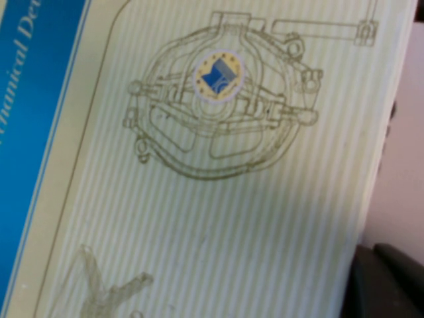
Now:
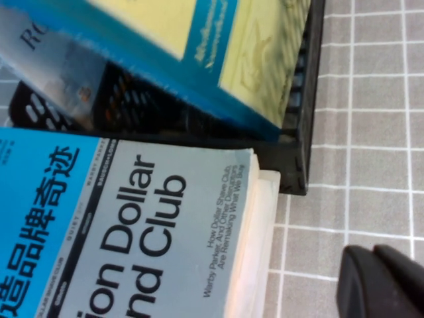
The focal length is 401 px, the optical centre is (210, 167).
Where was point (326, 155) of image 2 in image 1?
out of view
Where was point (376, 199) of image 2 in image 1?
out of view
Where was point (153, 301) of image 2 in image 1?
out of view
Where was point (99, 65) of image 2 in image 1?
out of view
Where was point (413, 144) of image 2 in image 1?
out of view
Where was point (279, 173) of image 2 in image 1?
out of view
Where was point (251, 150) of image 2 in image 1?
out of view
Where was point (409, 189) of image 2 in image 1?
out of view
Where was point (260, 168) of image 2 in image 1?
out of view
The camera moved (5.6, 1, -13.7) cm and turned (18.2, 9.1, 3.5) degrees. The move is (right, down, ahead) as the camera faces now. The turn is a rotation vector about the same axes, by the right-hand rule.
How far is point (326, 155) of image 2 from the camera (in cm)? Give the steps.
In image 1: out of view, so can't triangulate
Depth by eye ~ 36.7 cm
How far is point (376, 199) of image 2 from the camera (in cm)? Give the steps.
In image 1: out of view, so can't triangulate
Depth by eye ~ 33.9 cm
